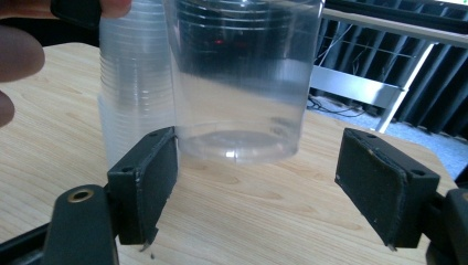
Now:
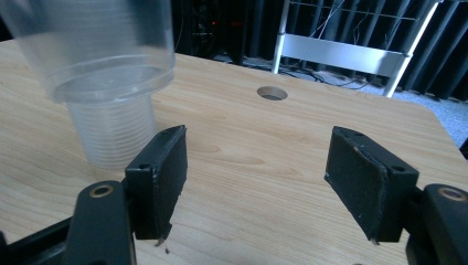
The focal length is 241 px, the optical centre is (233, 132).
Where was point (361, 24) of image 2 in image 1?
[360, 56]
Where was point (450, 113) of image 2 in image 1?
[441, 147]
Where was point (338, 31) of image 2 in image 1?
[338, 60]
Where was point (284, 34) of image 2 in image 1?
[287, 59]
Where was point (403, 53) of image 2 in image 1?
[399, 87]
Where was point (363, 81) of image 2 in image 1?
[359, 109]
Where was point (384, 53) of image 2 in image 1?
[382, 85]
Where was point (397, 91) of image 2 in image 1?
[392, 122]
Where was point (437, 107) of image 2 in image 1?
[429, 141]
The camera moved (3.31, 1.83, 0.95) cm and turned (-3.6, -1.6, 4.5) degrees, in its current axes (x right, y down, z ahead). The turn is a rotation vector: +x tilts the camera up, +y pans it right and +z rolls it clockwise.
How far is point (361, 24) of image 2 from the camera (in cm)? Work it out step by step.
In image 1: (360, 56)
Lens distortion: small
Corrected for the turn = (360, 56) rotated by (3.6, 1.6, -4.5) degrees = (365, 27)
Shift in x = 365 - 361 = 4 px, too small to triangulate
Depth by eye: about 172.3 cm
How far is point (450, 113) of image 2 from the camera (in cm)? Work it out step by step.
In image 1: (441, 147)
Lens distortion: small
Corrected for the turn = (441, 147) rotated by (3.6, 1.6, -4.5) degrees = (453, 115)
Shift in x = 453 - 450 = 3 px, too small to triangulate
Depth by eye: about 166.1 cm
